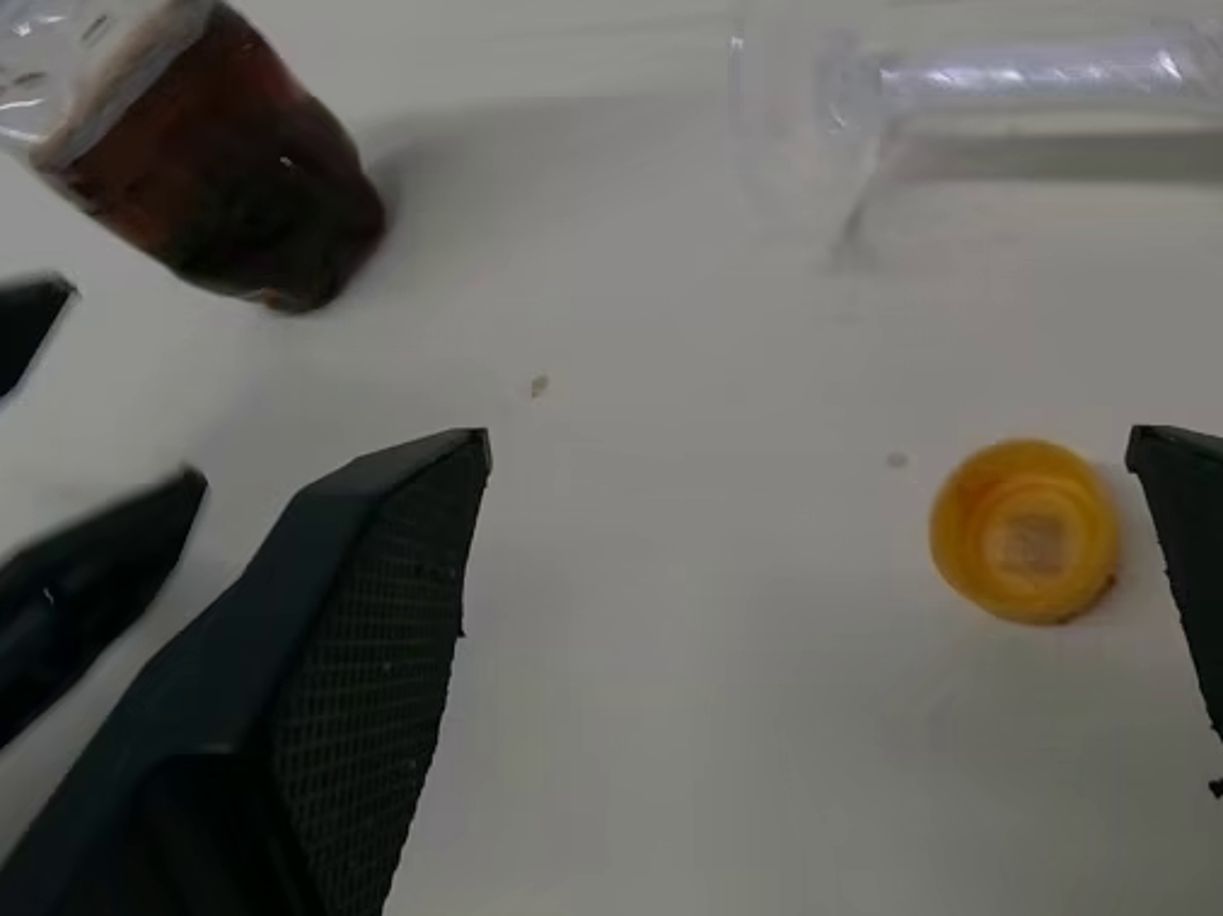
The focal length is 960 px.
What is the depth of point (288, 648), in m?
0.061
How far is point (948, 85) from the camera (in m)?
0.227
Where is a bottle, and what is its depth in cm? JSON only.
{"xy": [105, 66], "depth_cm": 24.2}
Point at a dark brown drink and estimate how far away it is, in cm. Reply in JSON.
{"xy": [196, 148], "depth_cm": 26.2}
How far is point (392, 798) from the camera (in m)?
0.074
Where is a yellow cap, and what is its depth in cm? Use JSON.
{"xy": [1023, 523], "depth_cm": 17.3}
